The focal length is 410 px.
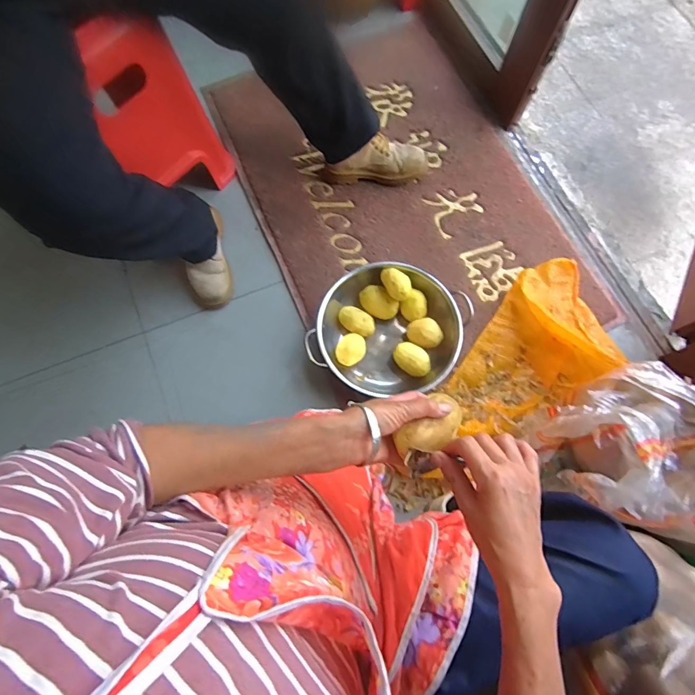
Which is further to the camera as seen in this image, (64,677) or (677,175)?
(677,175)

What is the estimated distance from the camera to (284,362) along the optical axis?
105.1 centimetres

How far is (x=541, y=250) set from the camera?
1.036m

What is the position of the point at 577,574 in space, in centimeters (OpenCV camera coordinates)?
(25.2, 24.8, 45.1)

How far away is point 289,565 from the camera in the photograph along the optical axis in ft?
0.990

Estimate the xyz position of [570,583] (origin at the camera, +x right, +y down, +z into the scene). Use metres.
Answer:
(0.246, 0.260, 0.453)

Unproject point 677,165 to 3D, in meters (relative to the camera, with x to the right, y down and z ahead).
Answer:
(1.036, -0.570, 1.295)

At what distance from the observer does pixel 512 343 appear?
969mm

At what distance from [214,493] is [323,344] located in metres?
0.534

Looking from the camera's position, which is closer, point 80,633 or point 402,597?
point 80,633

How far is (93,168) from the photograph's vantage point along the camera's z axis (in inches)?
22.63

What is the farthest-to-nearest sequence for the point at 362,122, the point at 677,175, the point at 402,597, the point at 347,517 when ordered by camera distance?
the point at 677,175 → the point at 362,122 → the point at 347,517 → the point at 402,597

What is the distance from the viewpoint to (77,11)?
0.632 meters

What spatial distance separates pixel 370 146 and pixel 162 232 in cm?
55.7

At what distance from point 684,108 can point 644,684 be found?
167.3 centimetres

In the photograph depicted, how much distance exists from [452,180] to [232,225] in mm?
579

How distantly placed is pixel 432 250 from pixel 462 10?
647mm

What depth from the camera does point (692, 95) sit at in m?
1.371

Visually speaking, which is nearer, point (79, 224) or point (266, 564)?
point (266, 564)

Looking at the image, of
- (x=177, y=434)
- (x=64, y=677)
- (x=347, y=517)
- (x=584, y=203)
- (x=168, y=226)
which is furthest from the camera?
(x=584, y=203)

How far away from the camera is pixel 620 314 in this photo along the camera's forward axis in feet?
3.285

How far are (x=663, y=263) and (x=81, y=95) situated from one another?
1.465 m

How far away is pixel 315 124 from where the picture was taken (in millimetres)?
926
